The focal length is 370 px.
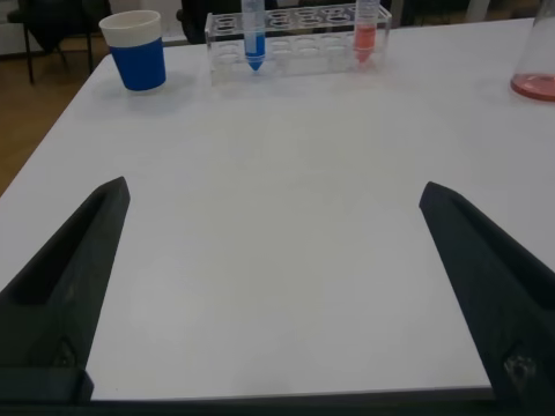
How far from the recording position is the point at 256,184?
0.35 metres

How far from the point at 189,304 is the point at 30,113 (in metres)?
2.27

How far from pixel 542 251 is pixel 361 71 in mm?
330

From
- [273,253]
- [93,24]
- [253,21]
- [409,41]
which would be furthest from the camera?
[93,24]

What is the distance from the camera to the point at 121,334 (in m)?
0.24

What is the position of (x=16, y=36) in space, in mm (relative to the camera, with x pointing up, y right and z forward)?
(1272, -1927, 2562)

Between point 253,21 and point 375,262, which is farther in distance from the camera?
point 253,21

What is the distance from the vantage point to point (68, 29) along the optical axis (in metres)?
2.36

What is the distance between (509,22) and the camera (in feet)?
2.12

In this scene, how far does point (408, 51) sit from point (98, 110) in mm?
452

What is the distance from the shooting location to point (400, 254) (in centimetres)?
29.0

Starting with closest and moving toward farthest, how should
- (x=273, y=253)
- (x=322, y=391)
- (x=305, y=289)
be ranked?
(x=322, y=391), (x=305, y=289), (x=273, y=253)

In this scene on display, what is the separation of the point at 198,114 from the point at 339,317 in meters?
0.30

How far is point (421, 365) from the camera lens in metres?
0.23

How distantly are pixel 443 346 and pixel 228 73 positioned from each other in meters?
0.43

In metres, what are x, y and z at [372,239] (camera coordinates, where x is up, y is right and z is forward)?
(-0.025, 0.074, 0.301)

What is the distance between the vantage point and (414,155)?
382 millimetres

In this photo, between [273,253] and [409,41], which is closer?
[273,253]

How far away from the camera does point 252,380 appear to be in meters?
0.22

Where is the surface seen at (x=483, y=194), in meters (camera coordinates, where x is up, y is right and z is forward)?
(0.011, 0.177, 0.339)

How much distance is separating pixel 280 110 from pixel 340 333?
0.29m

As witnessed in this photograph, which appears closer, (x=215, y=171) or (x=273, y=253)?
(x=273, y=253)

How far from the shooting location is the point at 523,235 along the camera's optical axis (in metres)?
0.30
